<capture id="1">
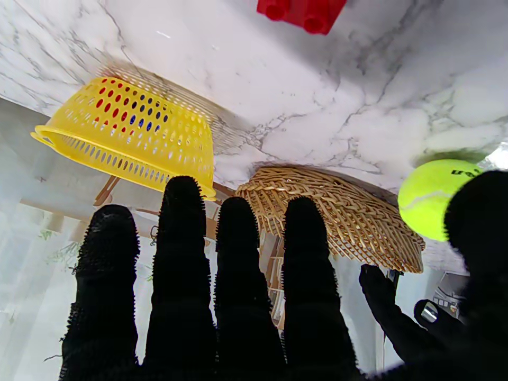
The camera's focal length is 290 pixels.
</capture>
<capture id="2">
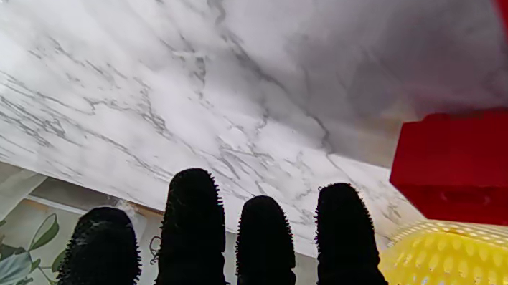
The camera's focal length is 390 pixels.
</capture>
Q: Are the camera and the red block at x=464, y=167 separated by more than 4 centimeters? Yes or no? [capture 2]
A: yes
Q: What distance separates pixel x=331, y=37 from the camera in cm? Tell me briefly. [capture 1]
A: About 14.9 centimeters.
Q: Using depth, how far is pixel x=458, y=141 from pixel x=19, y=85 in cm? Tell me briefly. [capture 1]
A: About 46.7 centimeters, straight-line.
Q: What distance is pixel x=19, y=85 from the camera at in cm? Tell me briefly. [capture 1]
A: Estimated at 34.6 centimeters.
